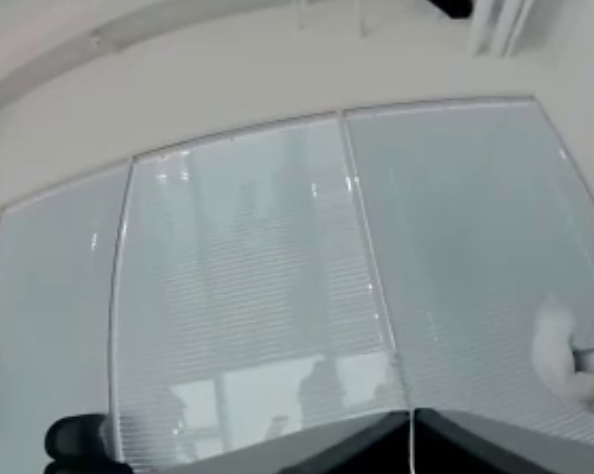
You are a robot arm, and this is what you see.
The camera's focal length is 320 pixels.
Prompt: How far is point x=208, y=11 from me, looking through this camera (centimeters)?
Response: 218.1 cm.

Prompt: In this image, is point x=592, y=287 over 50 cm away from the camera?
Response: Yes.

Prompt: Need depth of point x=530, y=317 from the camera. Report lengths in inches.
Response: 38.1 in.

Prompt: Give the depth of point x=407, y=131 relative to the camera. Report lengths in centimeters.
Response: 147.4 cm.

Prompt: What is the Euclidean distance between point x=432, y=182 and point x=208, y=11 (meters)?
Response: 2.055 m.

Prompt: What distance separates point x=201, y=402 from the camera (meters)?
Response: 1.149 m.

